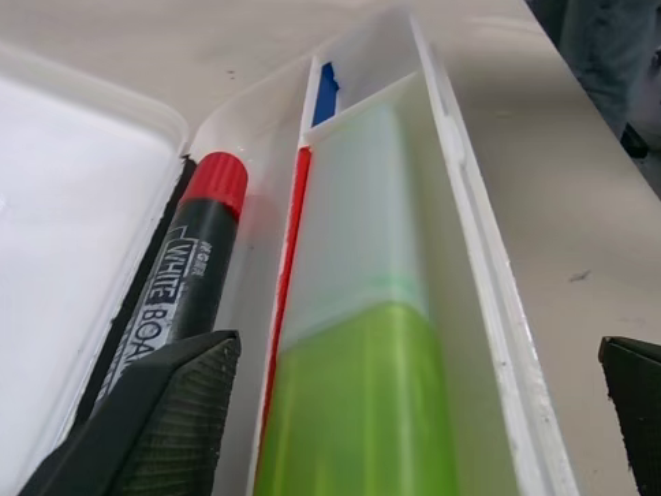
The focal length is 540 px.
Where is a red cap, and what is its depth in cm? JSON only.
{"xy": [219, 179], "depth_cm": 16.7}
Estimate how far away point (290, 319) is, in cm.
11.9
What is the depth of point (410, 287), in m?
0.110
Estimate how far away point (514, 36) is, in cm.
35.9
